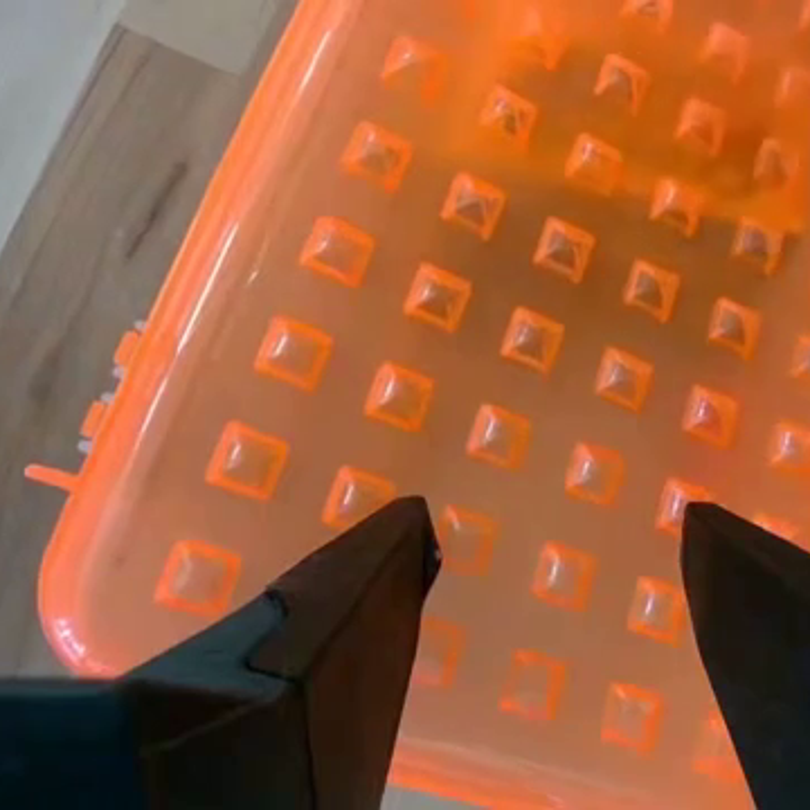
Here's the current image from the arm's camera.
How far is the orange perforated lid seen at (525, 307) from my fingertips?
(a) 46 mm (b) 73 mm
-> a
